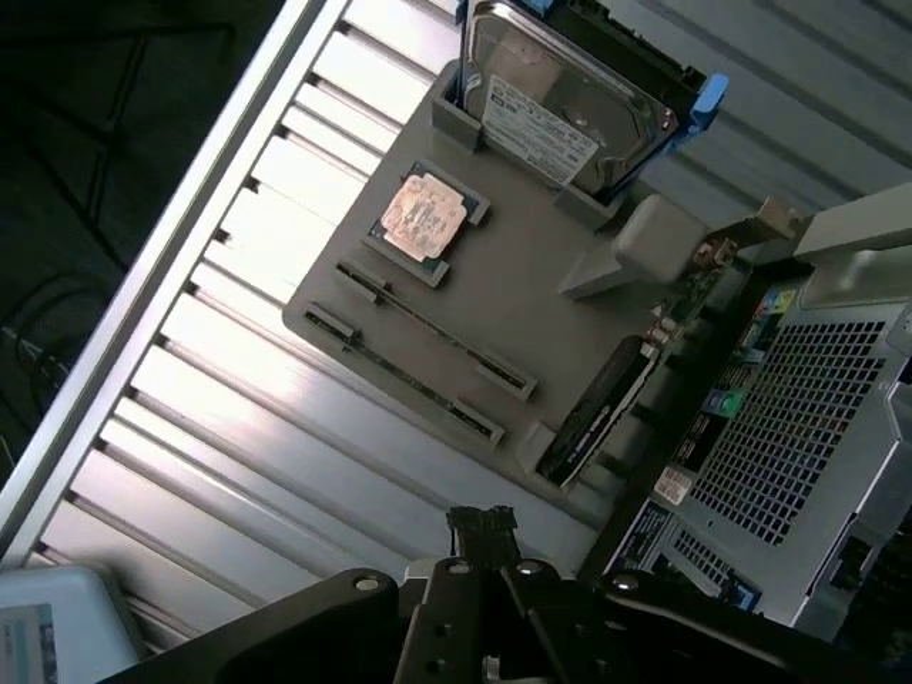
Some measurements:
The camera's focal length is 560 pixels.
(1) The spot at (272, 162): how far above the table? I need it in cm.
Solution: 0.0
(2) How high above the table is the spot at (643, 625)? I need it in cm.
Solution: 28.0
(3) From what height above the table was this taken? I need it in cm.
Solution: 37.1
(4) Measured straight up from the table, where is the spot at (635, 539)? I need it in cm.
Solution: 2.0
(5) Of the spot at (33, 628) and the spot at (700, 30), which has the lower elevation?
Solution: spot at (700, 30)
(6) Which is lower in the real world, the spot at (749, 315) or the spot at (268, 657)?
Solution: spot at (749, 315)
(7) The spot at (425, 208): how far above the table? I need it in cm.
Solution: 2.3
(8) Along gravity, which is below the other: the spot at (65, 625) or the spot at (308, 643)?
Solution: spot at (65, 625)
